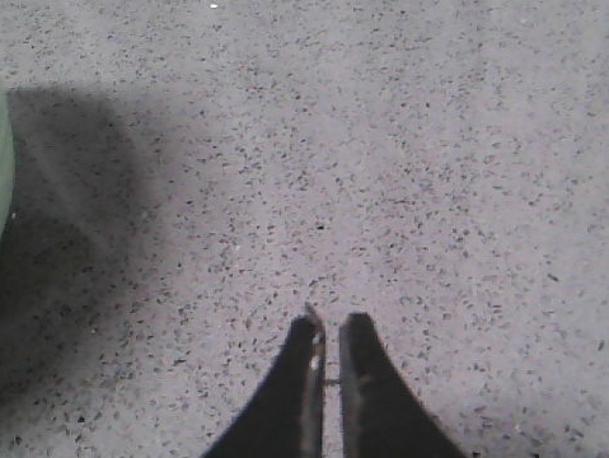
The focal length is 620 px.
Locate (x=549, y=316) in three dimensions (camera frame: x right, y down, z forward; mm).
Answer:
(84, 30, 215)

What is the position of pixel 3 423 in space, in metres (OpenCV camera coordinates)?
(-0.100, 0.064, 0.217)

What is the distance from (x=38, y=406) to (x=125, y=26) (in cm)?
23.1

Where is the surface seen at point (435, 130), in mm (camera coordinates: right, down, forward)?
(59, -45, 278)

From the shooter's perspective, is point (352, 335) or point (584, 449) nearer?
point (352, 335)

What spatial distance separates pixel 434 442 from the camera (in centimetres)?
7.5

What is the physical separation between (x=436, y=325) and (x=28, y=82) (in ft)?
0.84

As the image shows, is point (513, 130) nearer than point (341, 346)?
No

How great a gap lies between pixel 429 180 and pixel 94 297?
142 millimetres

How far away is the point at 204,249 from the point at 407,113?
0.11m

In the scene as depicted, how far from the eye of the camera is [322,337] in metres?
0.10

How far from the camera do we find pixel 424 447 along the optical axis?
74 millimetres

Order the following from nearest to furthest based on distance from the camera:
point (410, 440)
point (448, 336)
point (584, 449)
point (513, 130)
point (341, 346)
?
point (410, 440), point (341, 346), point (584, 449), point (448, 336), point (513, 130)

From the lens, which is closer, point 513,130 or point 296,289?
point 296,289

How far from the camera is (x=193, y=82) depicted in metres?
0.32

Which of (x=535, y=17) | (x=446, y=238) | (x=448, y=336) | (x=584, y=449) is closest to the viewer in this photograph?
(x=584, y=449)

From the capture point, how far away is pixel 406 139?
27.7 cm

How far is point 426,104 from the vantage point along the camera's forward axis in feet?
0.95

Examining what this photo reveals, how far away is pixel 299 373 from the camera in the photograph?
0.09 meters

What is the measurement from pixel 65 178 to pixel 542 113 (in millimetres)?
218

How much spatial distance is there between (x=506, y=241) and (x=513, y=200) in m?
0.02

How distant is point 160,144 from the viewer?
295 mm

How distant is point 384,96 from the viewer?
11.68 inches
